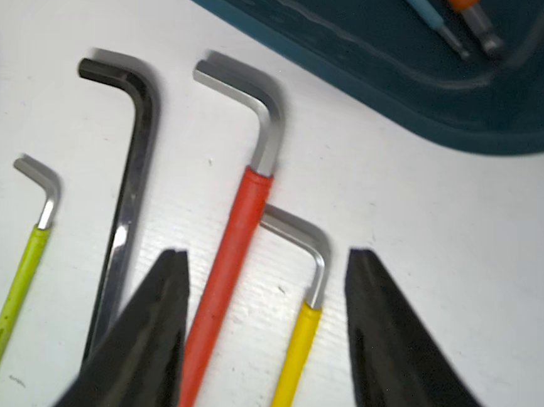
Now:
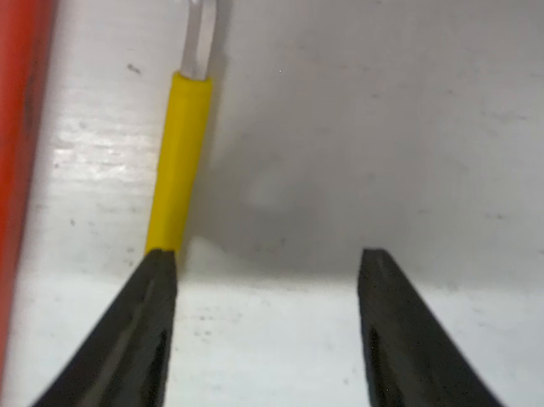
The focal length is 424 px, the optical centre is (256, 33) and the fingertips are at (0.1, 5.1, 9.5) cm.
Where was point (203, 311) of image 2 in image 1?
out of view
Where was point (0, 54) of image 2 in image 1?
[224, 273]
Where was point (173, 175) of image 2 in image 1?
[294, 359]
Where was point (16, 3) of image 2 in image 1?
[236, 251]
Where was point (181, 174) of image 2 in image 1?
[298, 362]
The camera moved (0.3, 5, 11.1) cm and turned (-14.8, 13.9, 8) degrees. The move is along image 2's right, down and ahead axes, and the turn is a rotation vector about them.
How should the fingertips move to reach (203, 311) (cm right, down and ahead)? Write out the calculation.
Same point in image 1: out of view, so can't triangulate
Depth ≈ 11.5 cm
Right of the camera ≈ -1.5 cm
Down from the camera ≈ 7.1 cm
From the fingertips = (right, down, depth) − fingertips = (-1.5, 7.1, 11.5) − (0.1, 5.1, 9.5) = (-1.6, 2.0, 2.0) cm
Between the fingers? no
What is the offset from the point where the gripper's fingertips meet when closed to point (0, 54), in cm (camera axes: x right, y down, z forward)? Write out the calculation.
Same point in image 1: (224, 273)
Lens distortion: small
Corrected for the turn = (224, 273) rotated by (14.8, -13.9, -8) degrees = (150, 159)
Shift in x = 150 − 0 = 150 px
Pixels from centre = 150 − 256 = -106 px
Depth = (focal length × move right − pixels from centre × move ahead) ÷ shift = (424 × 0.3 − (-106) × 11.1) ÷ 150 = (127.2 − (-1176.6)) ÷ 150 = 1303.8 ÷ 150 = 8.7 cm
Right of the camera = (x − centre x) × depth ÷ focal length = (0 − 256) × 8.7 ÷ 424 = -5.3 cm
Down from the camera = (y − centre y) × depth ÷ focal length = (54 − 33) × 8.7 ÷ 424 = 0.4 cm
From the fingertips = (right, down, depth) − fingertips = (-5.3, 0.4, 8.7) − (0.1, 5.1, 9.5) = (-5.4, -4.7, -0.8) cm
Between the fingers? no
